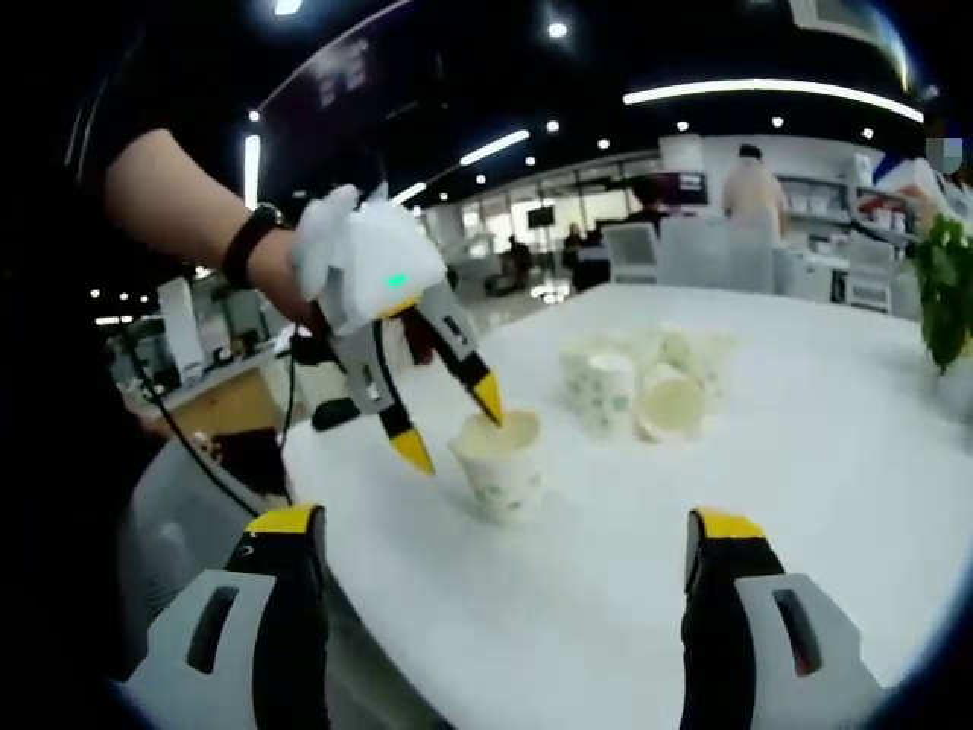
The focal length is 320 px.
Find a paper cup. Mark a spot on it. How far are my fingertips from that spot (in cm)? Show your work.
Where the fingertips would meet: pixel (530, 502), depth ≈ 12.8 cm
Paper cup: pixel (497, 460), depth ≈ 22.0 cm
Forward = object depth − fingertip depth = 22.0 − 12.8 = 9.2 cm
Right of the fingertips ≈ -1.5 cm
Down from the fingertips ≈ 0.7 cm
Straight-line distance = √(forward² + right² + down²) = √(9.2² + (-1.5)² + 0.7²) = 9.3 cm
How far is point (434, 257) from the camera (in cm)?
15.8
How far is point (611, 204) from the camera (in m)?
4.808
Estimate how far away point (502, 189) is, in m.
5.346
